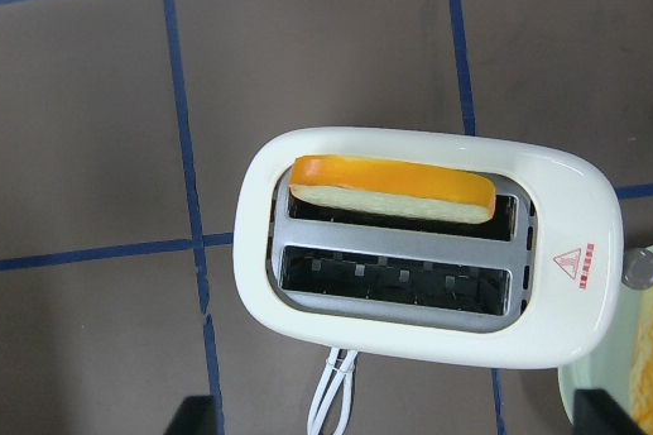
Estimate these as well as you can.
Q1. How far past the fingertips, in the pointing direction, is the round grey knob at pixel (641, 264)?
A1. The round grey knob at pixel (641, 264) is 18.1 centimetres ahead.

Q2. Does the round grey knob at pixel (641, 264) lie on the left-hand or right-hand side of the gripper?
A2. My answer: right.

